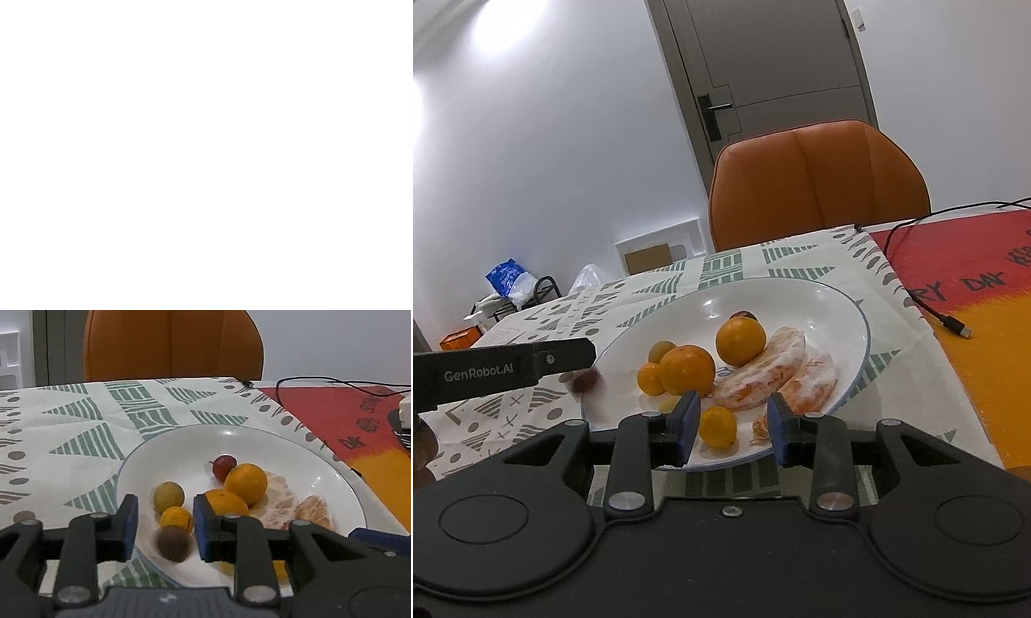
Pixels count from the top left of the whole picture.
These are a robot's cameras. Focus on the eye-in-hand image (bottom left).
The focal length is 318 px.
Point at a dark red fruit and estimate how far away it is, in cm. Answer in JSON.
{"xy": [224, 467], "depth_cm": 28.8}
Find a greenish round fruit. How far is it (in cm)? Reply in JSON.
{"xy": [169, 497], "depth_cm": 24.3}
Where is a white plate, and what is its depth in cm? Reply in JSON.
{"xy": [332, 470], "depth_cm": 27.2}
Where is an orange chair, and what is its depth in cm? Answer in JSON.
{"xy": [171, 329], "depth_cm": 76.4}
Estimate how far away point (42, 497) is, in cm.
25.1
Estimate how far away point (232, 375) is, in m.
0.814
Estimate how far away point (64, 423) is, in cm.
36.1
